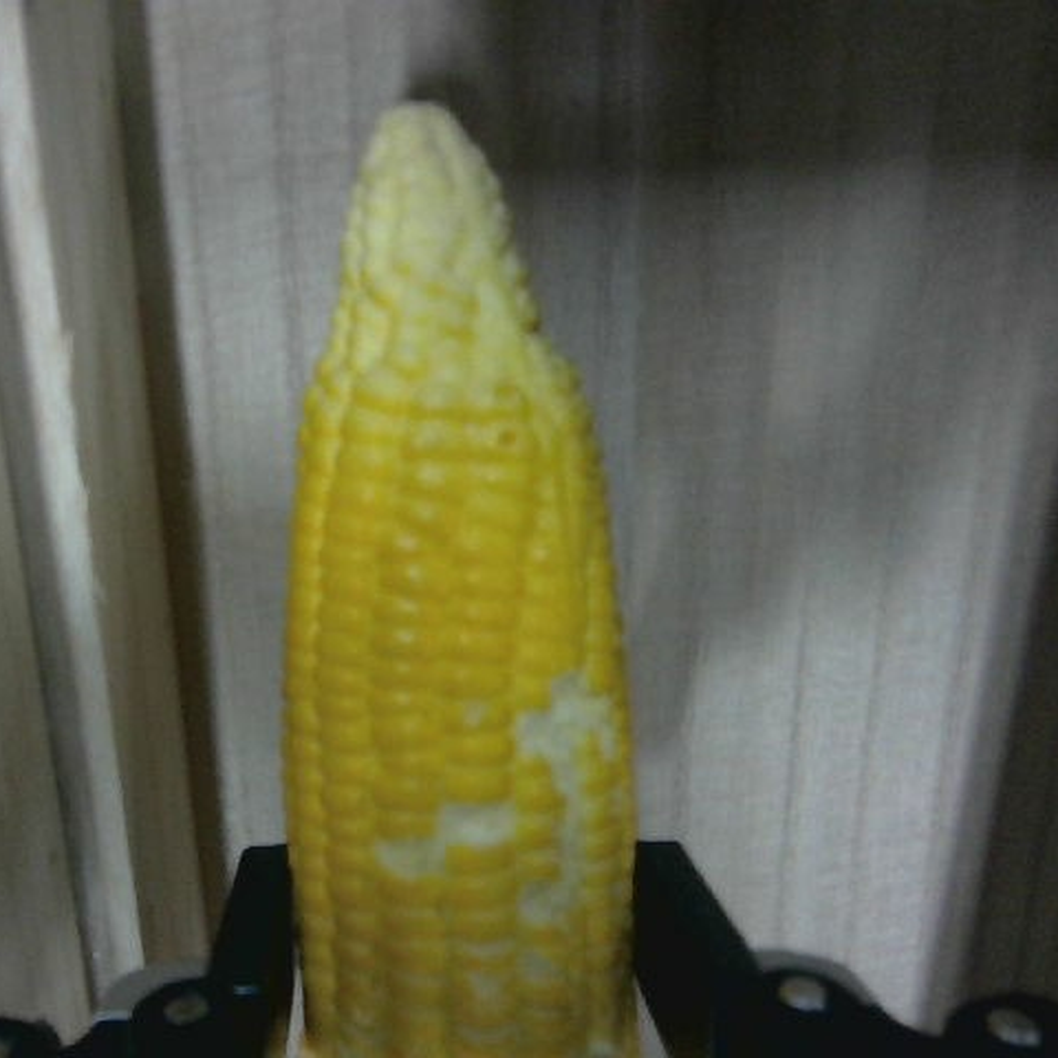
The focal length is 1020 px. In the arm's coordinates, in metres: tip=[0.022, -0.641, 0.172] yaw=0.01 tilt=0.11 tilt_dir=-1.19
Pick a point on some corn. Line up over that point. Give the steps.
Corn: pixel (459, 799)
Going straight down, the gripper lands at: (459, 899)
Offset right in the picture ≈ -0.003 m
Offset up in the picture ≈ 0.032 m
Picture right, in the arm's axes = (cos(yaw), sin(yaw)) = (cos(0.01), sin(0.01)) = (1.000, 0.010)
Picture up, in the arm's axes = (-sin(yaw), cos(yaw)) = (-0.010, 1.000)
Move = offset right × picture right + offset up × picture up = -0.003 × (1.000, 0.010) + 0.032 × (-0.010, 1.000) = (-0.003, 0.032) m
Target = tip + move = (0.022, -0.641) + (-0.003, 0.032) = (0.019, -0.609) m
Length of the move = √((-0.003)² + 0.032²) = 0.032 m
Already lined up (within 0.02 m)? 0.032 ≥ 0.02, so no
